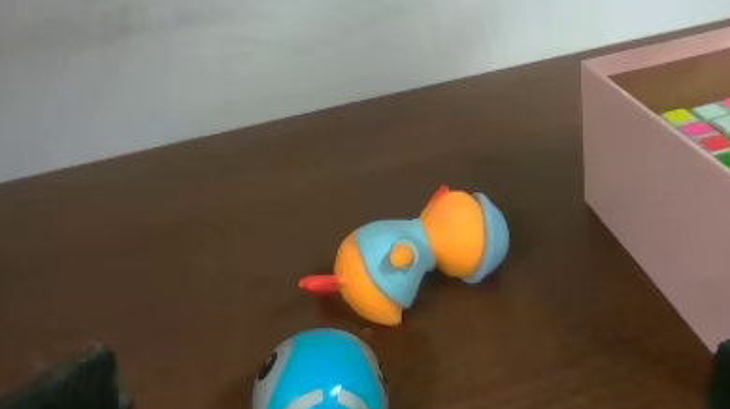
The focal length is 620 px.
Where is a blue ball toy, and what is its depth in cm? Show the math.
Pixel: (317, 391)
Edge pixels: (253, 399), (385, 399)
Size in pixels = 385 - 253 = 132 px
True size ≈ 5.6 cm
Distance = focal length * true size / size in pixels = 620 * 5.6 / 132 = 26.3 cm
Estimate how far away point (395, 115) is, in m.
0.590
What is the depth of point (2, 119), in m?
0.572
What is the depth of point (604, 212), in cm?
39.5
